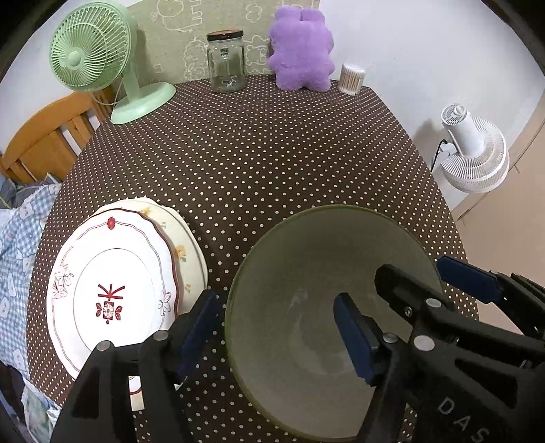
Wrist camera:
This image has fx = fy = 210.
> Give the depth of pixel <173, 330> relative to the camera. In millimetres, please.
73 millimetres
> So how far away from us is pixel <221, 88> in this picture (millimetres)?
363 millimetres
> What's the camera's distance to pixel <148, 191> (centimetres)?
24.1 centimetres
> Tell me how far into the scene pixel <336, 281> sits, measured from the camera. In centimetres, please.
12.2 centimetres
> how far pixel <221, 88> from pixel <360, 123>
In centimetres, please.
28.2 centimetres
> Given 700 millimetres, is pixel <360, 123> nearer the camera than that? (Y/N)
Y
